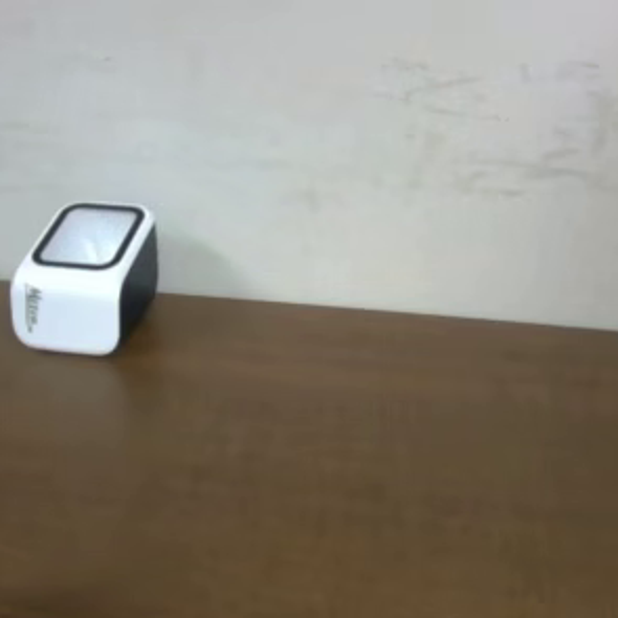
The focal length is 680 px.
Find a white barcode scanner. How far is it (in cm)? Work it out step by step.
Position in the image: (84, 279)
Endpoints: (13, 279), (156, 279)
Size in the image = 156 - 13 = 143 px
Physical size ≈ 11.5 cm
Distance = focal length × physical size / size in the image = 680 × 11.5 / 143 = 54.7 cm
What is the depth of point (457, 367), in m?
0.536
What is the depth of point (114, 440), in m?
0.435
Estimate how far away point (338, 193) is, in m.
0.591
